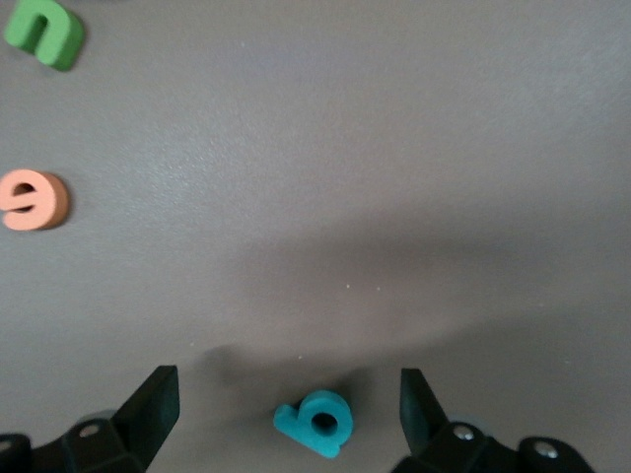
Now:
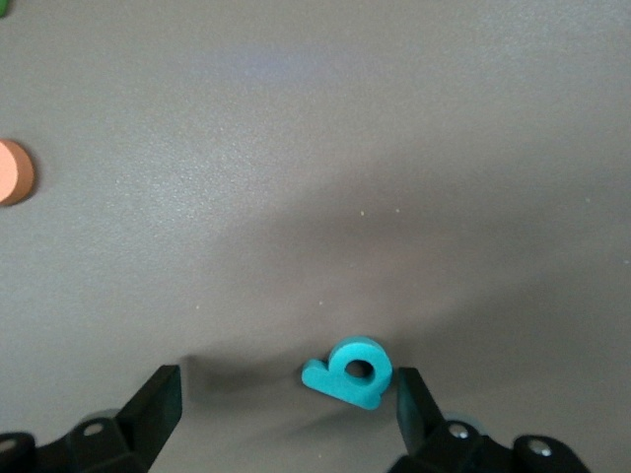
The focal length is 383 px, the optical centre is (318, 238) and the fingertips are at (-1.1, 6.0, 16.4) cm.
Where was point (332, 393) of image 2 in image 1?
[298, 439]
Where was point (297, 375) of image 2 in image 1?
[269, 417]
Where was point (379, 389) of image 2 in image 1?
[339, 441]
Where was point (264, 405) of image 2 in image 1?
[237, 440]
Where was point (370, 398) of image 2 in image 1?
[330, 448]
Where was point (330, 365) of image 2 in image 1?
[300, 414]
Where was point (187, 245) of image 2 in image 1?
[196, 266]
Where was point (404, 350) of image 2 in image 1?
[368, 404]
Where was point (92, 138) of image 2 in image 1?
[122, 169]
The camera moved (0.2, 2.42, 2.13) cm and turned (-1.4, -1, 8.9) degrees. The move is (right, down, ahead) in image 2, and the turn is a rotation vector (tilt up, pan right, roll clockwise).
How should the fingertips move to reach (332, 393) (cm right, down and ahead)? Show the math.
In image 1: (298, 439)
Lens distortion: small
Corrected for the turn = (298, 439) rotated by (1.4, 1, -8.9) degrees = (335, 427)
Parallax in y = 427 - 393 = 34 px
Pixels from centre = 427 - 238 = 189 px
Depth = (focal length · move down - pixels from centre · move ahead) / parallax = (383 · 2.42 - 189 · 2.13) / 34 = (926.86 - 402.57) / 34 = 524.29 / 34 = 15.4 cm
Right of the camera = (x - centre x) · depth / focal length = (332 - 318) · 15.4 / 383 = 0.6 cm
Down from the camera = (y - centre y) · depth / focal length = (393 - 238) · 15.4 / 383 = 6.2 cm
Offset = (right, down, depth) - fingertips = (0.6, 6.2, 15.4) - (-1.1, 6.0, 16.4) = (1.7, 0.2, -1.0) cm
Between the fingers? yes
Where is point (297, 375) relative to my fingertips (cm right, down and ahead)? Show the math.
In image 1: (269, 417)
Lens distortion: small
Corrected for the turn = (269, 417) rotated by (1.4, 1, -8.9) degrees = (303, 410)
Parallax in y = 410 - 375 = 35 px
Pixels from centre = 410 - 238 = 172 px
Depth = (focal length · move down - pixels from centre · move ahead) / parallax = (383 · 2.42 - 172 · 2.13) / 35 = (926.86 - 366.36) / 35 = 560.5 / 35 = 16.0 cm
Right of the camera = (x - centre x) · depth / focal length = (297 - 318) · 16.0 / 383 = -0.9 cm
Down from the camera = (y - centre y) · depth / focal length = (375 - 238) · 16.0 / 383 = 5.7 cm
Offset = (right, down, depth) - fingertips = (-0.9, 5.7, 16.0) - (-1.1, 6.0, 16.4) = (0.2, -0.3, -0.4) cm
Between the fingers? yes
